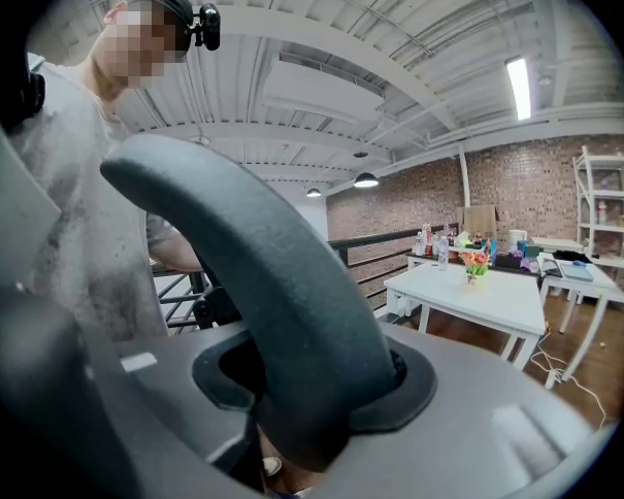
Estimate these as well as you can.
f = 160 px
how far away is the spot at (199, 141) from the camera in this shot
1) 9.7 feet
2) 5.1 feet
3) 18.6 feet
2)
Depth reading at the spot at (378, 239)?
1) 2.3 feet
2) 4.4 feet
2)
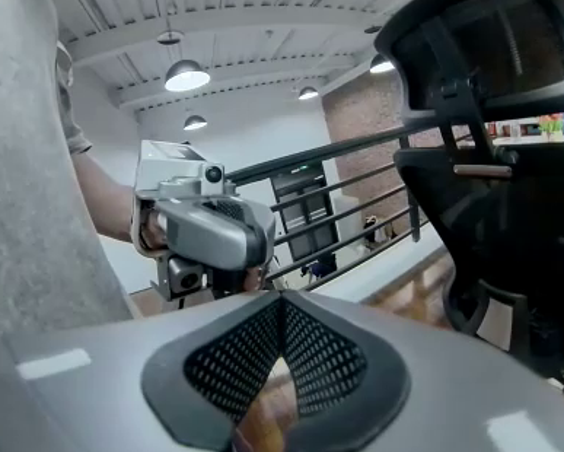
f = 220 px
how far away is the spot at (244, 67) from the camera in this shot
1) 12.3 feet
2) 7.6 feet
3) 2.9 feet
4) 4.7 feet
1)
Depth reading at the spot at (344, 63)?
1) 14.5 feet
2) 3.3 feet
3) 6.9 feet
1)
